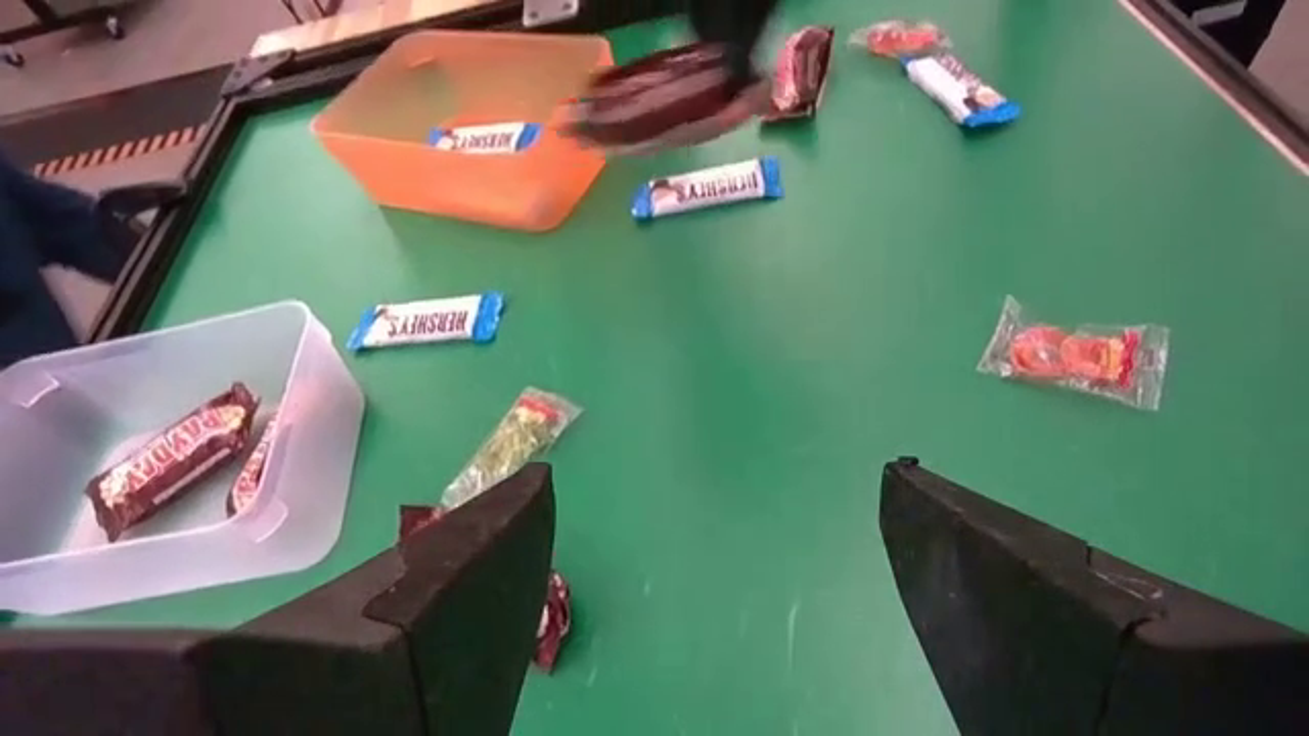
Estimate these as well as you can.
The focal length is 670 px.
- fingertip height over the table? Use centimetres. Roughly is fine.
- The tips are 18 centimeters up.
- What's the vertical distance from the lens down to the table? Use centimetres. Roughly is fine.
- The camera is at 28 centimeters.
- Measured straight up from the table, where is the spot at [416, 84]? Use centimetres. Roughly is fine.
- Its height is 4 centimeters.
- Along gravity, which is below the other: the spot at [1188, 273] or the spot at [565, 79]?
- The spot at [1188, 273] is lower.
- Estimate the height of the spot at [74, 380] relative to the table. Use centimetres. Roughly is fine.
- It's 5 centimeters up.
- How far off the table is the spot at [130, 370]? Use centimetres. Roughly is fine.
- Its height is 5 centimeters.
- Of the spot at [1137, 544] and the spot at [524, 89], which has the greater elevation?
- It's the spot at [524, 89].
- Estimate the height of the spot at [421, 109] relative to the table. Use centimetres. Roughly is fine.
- It's 2 centimeters up.
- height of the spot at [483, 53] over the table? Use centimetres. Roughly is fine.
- Its height is 5 centimeters.
